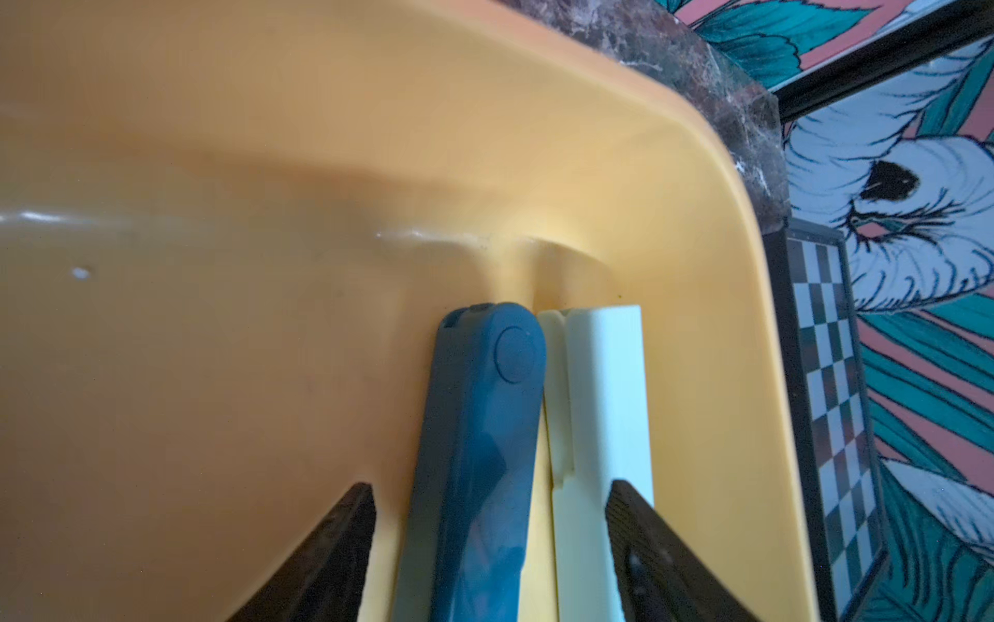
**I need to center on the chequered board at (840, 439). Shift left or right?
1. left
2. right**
2

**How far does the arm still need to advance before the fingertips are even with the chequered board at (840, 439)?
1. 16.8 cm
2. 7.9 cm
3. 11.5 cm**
3

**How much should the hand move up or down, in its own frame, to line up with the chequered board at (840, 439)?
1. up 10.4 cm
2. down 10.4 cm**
2

